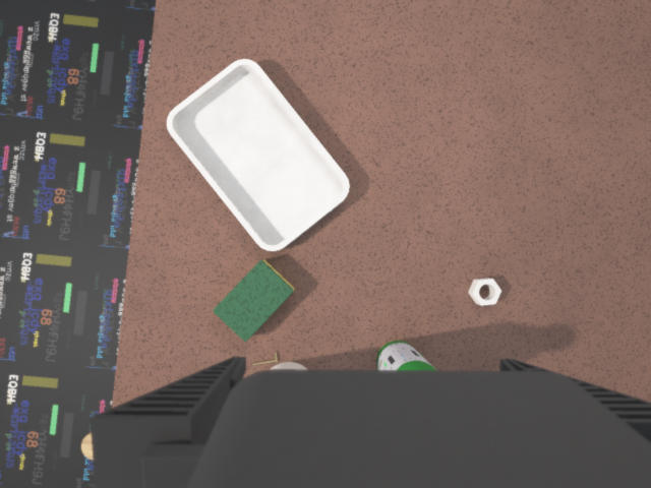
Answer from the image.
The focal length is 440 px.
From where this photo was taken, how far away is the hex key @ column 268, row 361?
about 558 millimeters
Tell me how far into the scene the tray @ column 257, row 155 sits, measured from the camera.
about 563 millimeters
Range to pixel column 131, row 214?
about 1265 millimeters
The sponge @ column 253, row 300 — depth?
about 531 millimeters
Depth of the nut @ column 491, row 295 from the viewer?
about 562 millimeters
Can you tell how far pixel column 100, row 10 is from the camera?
about 1273 millimeters
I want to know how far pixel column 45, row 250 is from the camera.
about 1256 millimeters
